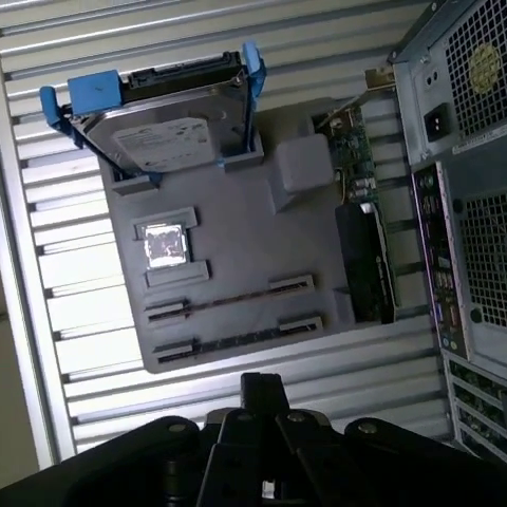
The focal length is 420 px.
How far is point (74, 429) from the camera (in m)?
0.38
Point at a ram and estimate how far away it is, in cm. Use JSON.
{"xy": [239, 336], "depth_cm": 37.0}
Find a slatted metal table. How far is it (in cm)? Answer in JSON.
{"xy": [60, 317], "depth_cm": 37.7}
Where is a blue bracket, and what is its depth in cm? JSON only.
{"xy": [92, 90], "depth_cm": 21.4}
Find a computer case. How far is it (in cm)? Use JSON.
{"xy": [494, 126], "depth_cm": 25.1}
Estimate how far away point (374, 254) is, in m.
0.30
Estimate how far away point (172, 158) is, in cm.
32.2
